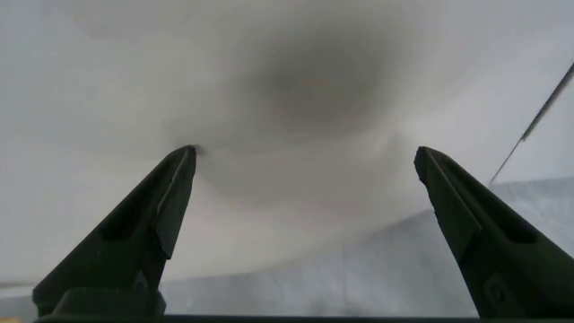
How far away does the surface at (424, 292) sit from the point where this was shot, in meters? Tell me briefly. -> The surface at (424, 292) appears at a camera distance of 0.547m.
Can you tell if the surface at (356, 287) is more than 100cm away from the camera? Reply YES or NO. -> NO
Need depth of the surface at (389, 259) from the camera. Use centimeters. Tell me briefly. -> From where the picture was taken, the surface at (389, 259) is about 59.3cm away.
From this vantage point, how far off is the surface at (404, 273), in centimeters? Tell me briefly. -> In this image, the depth of the surface at (404, 273) is roughly 57.3cm.
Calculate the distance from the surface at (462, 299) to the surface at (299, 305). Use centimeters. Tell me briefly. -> The distance of the surface at (462, 299) from the surface at (299, 305) is about 32.7cm.
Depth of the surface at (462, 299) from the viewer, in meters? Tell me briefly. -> The camera is separated from the surface at (462, 299) by 0.518m.
